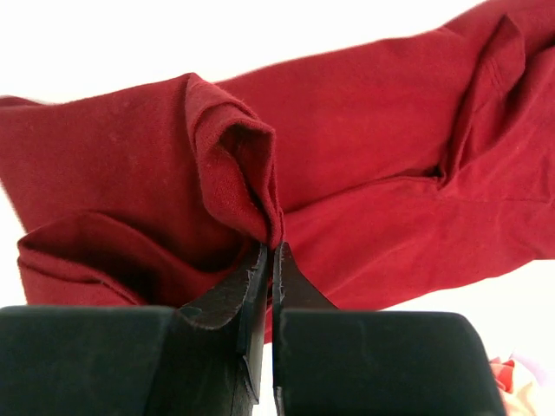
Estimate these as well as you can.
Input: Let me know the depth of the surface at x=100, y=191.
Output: about 14.9 cm
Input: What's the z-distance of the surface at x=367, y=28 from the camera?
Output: about 19.5 cm
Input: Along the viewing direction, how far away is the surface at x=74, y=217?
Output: about 14.8 cm
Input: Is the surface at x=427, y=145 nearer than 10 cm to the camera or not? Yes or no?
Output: no
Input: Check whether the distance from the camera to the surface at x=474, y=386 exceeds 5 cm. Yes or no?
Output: no
